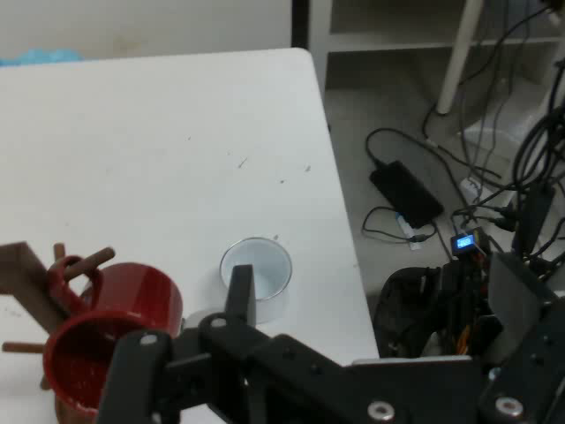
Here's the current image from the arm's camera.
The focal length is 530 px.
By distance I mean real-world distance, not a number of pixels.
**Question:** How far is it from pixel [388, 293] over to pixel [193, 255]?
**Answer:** around 56.7 cm

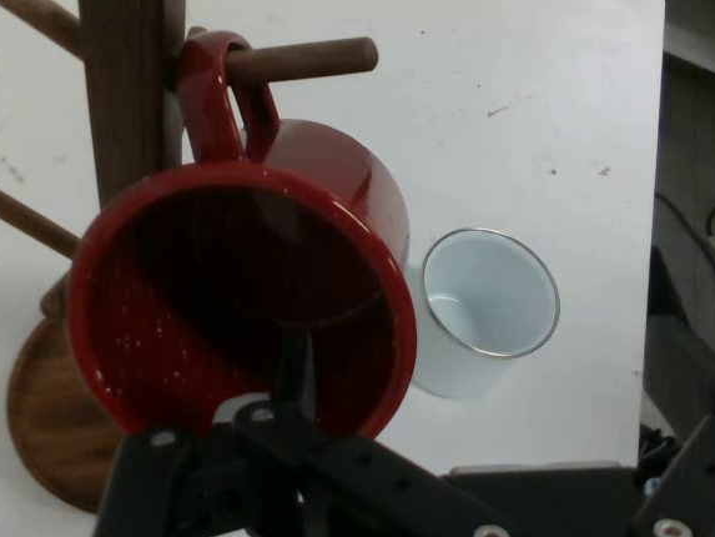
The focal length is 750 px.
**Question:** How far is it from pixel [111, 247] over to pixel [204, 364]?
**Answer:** around 6.7 cm

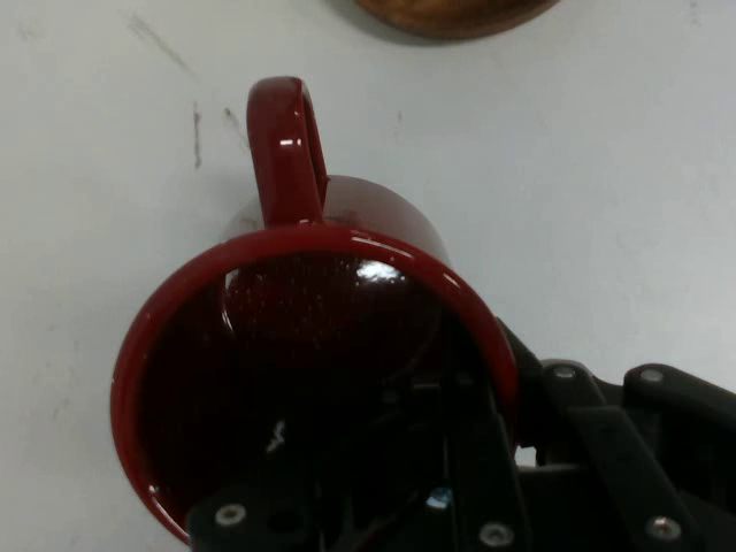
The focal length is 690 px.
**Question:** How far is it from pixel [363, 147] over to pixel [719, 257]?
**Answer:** around 16.6 cm

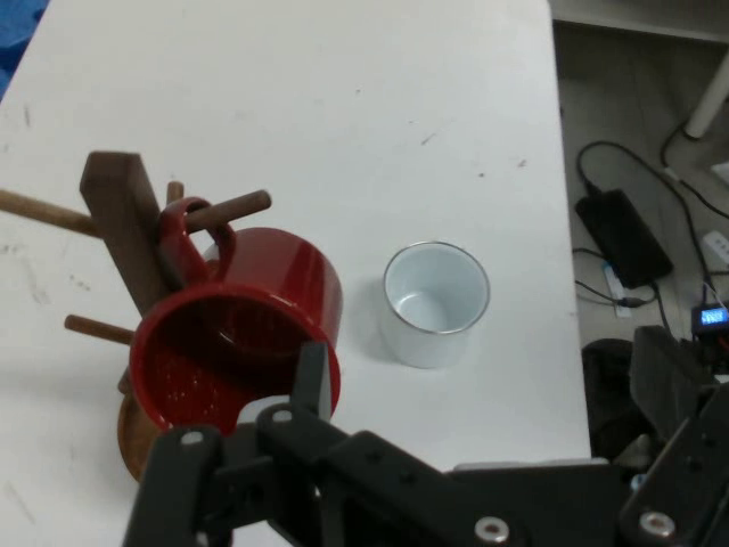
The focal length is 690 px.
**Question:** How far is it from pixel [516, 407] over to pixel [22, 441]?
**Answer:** around 39.3 cm

